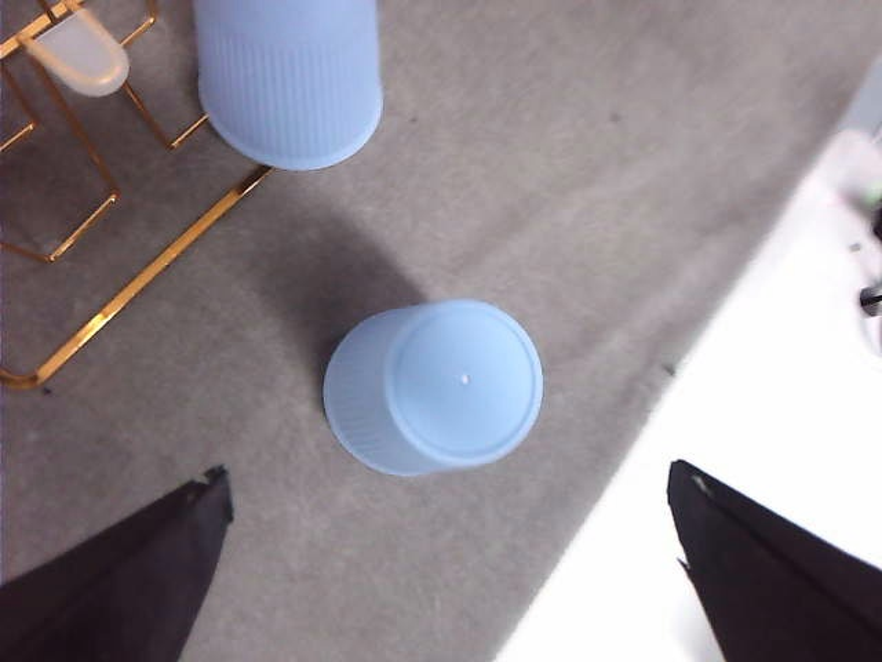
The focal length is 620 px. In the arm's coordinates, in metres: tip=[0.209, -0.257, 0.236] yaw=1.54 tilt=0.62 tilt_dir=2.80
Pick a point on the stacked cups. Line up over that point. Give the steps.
Stacked cups: at (433, 388)
Where the gripper would land: (366, 480)
Offset right in the picture ≈ 0.011 m
Offset up in the picture ≈ 0.030 m
Picture right, in the arm's axes = (cos(yaw), sin(yaw)) = (cos(1.54), sin(1.54)) = (0.031, 1.000)
Picture up, in the arm's axes = (-sin(yaw), cos(yaw)) = (-1.000, 0.031)
Move = offset right × picture right + offset up × picture up = 0.011 × (0.031, 1.000) + 0.030 × (-1.000, 0.031) = (-0.030, 0.012) m
Target = tip + move = (0.209, -0.257) + (-0.030, 0.012) = (0.179, -0.245) m
Length of the move = √((-0.030)² + 0.012²) = 0.032 m
Lined up to begin with (within 0.02 m)? 0.032 ≥ 0.02, so no
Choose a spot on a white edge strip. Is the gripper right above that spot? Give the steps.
White edge strip: at (773, 414)
Where the gripper would land: (366, 480)
Offset right in the picture ≈ 0.255 m
Offset up in the picture ≈ 0.039 m
Picture right, in the arm's axes = (cos(yaw), sin(yaw)) = (cos(1.54), sin(1.54)) = (0.031, 1.000)
Picture up, in the arm's axes = (-sin(yaw), cos(yaw)) = (-1.000, 0.031)
Move = offset right × picture right + offset up × picture up = 0.255 × (0.031, 1.000) + 0.039 × (-1.000, 0.031) = (-0.031, 0.256) m
Target = tip + move = (0.209, -0.257) + (-0.031, 0.256) = (0.178, -0.001) m
Length of the move = √((-0.031)² + 0.256²) = 0.258 m
Lined up (within 0.02 m)? 0.258 ≥ 0.02, so no
